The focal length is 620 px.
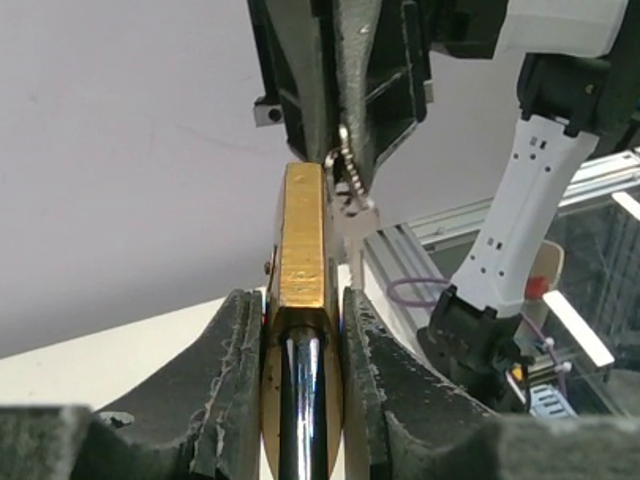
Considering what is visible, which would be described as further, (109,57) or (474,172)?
(474,172)

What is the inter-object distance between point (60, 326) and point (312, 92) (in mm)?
798

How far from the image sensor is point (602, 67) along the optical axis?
47.5cm

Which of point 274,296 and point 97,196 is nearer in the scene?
point 274,296

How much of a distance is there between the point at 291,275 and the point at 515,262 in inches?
20.08

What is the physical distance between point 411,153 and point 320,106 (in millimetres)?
711

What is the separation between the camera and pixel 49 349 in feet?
2.759

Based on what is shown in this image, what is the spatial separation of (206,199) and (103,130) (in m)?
0.166

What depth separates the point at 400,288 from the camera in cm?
86.5

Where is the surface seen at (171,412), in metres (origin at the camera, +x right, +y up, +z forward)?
(-0.018, -0.021, 0.075)

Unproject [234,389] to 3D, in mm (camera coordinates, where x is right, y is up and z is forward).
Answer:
(-12, -21, 86)

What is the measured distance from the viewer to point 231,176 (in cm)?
82.6

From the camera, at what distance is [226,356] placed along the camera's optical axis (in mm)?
98

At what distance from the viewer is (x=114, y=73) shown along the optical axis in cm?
70.0

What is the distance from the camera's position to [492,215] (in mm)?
591

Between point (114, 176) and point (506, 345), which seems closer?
point (506, 345)

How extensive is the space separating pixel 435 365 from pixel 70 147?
51.6 centimetres

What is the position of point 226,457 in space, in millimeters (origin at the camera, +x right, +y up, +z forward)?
(-11, -24, 70)

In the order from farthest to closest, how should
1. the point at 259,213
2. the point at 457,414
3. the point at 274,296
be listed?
the point at 259,213 > the point at 274,296 > the point at 457,414

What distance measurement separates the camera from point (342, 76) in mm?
209

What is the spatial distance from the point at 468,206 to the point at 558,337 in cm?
28.0

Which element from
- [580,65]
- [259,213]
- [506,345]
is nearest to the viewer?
[580,65]

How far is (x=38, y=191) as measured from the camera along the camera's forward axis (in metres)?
0.760
